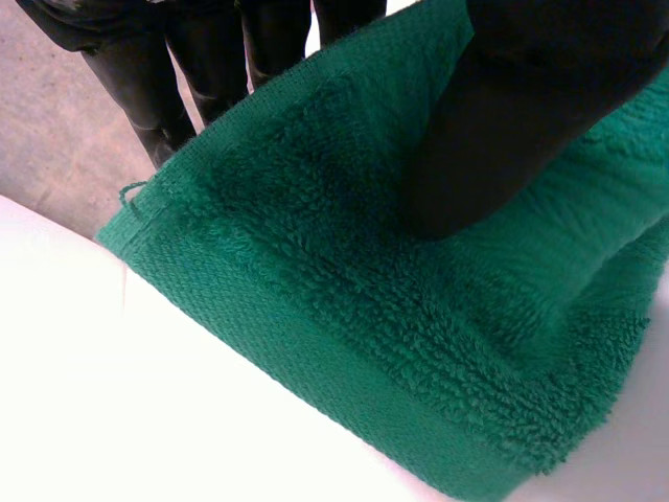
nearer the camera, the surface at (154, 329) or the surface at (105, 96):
the surface at (154, 329)
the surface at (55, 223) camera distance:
0.605 metres
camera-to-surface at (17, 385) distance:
0.341 metres
